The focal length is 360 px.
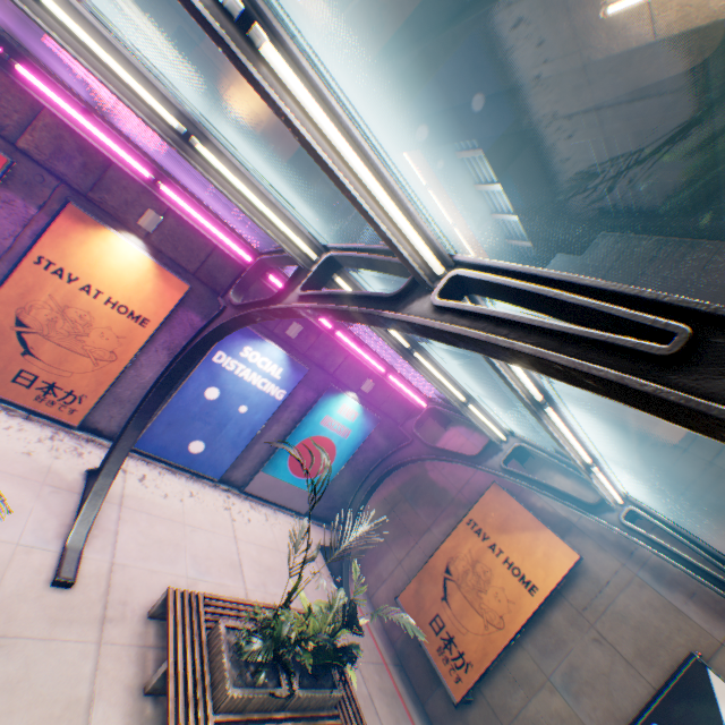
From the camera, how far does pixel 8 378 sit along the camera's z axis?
7754mm

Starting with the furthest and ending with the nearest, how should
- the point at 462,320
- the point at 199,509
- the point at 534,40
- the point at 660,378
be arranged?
the point at 199,509 > the point at 534,40 > the point at 462,320 > the point at 660,378

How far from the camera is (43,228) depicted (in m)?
7.21

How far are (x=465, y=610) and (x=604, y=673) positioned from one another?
289 centimetres

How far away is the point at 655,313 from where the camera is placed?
2.00m

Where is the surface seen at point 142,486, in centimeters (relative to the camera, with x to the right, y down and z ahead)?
(-539, 304, 888)

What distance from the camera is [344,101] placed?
12.7 metres

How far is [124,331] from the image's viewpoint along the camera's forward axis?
837cm

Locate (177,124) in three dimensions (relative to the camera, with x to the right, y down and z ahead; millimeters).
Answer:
(-2215, -2852, 4336)

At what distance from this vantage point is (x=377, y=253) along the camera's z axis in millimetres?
4547

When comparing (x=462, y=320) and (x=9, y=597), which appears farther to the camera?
(x=9, y=597)

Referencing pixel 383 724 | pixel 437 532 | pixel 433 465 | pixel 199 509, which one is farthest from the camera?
pixel 433 465

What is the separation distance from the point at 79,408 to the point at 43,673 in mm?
5436

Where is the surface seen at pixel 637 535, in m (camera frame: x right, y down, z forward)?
(5.41, 3.40, 7.13)

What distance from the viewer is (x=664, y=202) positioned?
11.4 meters

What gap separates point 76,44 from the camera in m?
3.81

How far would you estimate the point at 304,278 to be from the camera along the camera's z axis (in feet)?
19.0

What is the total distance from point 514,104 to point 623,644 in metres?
12.4

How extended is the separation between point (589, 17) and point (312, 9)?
34.6 ft

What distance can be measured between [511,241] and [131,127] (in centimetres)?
1637

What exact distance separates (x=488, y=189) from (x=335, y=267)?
1348 cm

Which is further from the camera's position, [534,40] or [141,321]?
[141,321]

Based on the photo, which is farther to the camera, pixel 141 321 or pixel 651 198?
pixel 651 198
